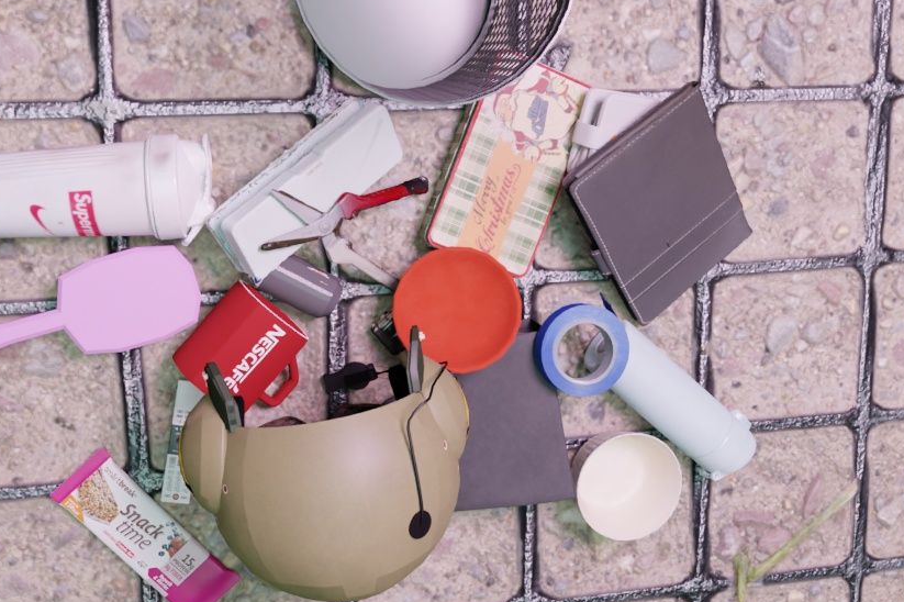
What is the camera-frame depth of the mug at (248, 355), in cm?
96.2
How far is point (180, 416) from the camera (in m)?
0.987
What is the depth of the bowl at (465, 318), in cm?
96.9
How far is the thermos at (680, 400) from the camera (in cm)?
106.2
